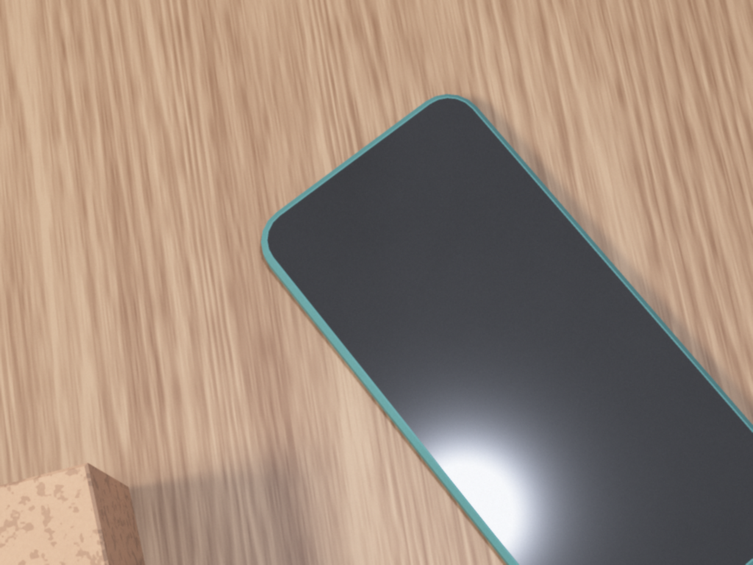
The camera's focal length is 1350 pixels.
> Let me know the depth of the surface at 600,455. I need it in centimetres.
37.3
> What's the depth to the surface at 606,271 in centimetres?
38.6
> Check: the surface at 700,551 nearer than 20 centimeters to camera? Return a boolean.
false
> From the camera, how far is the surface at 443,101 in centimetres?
40.0
